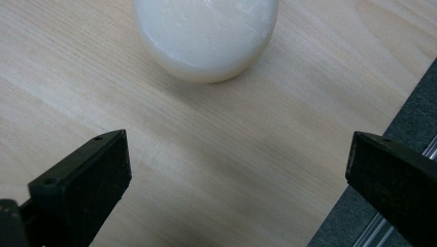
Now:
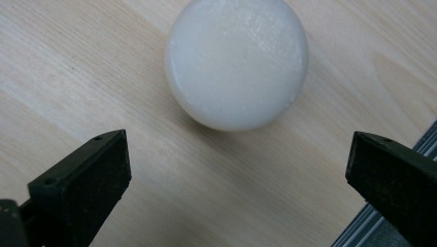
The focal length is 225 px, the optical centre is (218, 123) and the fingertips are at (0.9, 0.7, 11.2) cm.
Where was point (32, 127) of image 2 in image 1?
[17, 102]
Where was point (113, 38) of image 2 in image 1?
[90, 8]
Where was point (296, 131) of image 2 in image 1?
[281, 86]
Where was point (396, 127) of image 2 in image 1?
[388, 74]
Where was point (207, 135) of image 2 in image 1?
[190, 97]
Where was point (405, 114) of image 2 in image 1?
[397, 60]
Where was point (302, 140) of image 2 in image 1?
[288, 95]
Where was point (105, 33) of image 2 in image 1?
[81, 4]
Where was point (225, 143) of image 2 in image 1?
[209, 104]
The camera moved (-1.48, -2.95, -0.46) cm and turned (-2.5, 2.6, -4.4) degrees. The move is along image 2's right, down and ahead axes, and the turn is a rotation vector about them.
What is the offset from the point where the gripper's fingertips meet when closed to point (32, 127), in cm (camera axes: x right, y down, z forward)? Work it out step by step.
Match in image 1: (17, 102)
Lens distortion: small
Without the rotation = (17, 102) rotated by (2.5, -2.6, 4.4) degrees = (-1, 74)
Disparity in y = 74 - 127 = -53 px
Pixels from centre = 74 - 123 = -49 px
Depth = (focal length * move down - pixels from centre * move ahead) / disparity = (225 * (-2.95) - (-49) * (-0.46)) / (-53) = (-663.75 - 22.54) / (-53) = -686.29 / (-53) = 12.9 cm
Right of the camera = (x - centre x) * depth / focal length = (32 - 218) * 12.9 / 225 = -10.7 cm
Down from the camera = (y - centre y) * depth / focal length = (127 - 123) * 12.9 / 225 = 0.2 cm
From the fingertips = (right, down, depth) - fingertips = (-10.7, 0.2, 12.9) - (0.9, 0.7, 11.2) = (-11.6, -0.5, 1.7) cm
Between the fingers? no
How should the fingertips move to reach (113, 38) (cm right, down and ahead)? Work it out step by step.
Match in image 1: (90, 8)
Lens distortion: small
Without the rotation = (90, 8) rotated by (2.5, -2.6, 4.4) degrees = (83, -19)
Disparity in y = -19 - 38 = -57 px
Pixels from centre = -19 - 123 = -142 px
Depth = (focal length * move down - pixels from centre * move ahead) / disparity = (225 * (-2.95) - (-142) * (-0.46)) / (-57) = (-663.75 - 65.32) / (-57) = -729.07 / (-57) = 12.8 cm
Right of the camera = (x - centre x) * depth / focal length = (113 - 218) * 12.8 / 225 = -6.0 cm
Down from the camera = (y - centre y) * depth / focal length = (38 - 123) * 12.8 / 225 = -4.8 cm
From the fingertips = (right, down, depth) - fingertips = (-6.0, -4.8, 12.8) - (0.9, 0.7, 11.2) = (-6.9, -5.5, 1.6) cm
Between the fingers? no
